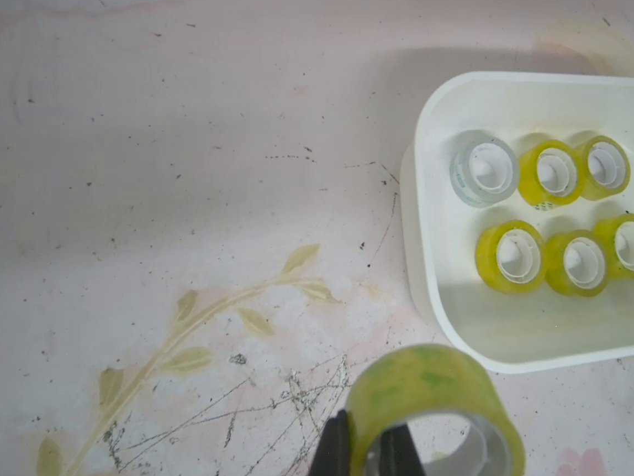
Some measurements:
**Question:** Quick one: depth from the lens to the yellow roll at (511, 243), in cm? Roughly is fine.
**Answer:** around 28cm

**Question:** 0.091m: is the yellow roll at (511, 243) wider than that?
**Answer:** no

